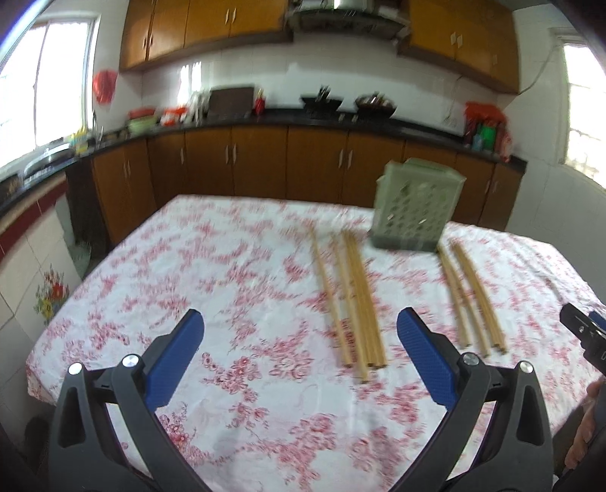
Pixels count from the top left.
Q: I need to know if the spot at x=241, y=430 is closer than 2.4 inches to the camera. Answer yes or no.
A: no
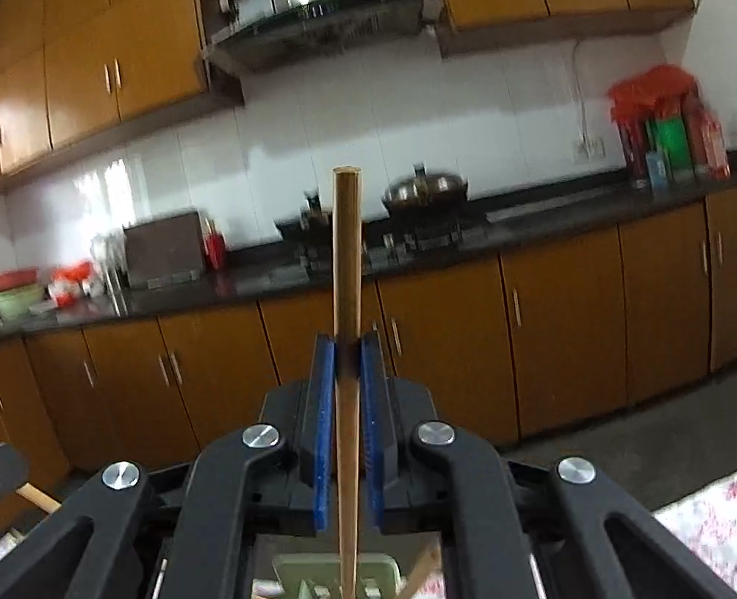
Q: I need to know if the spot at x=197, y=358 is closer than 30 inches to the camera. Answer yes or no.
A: no
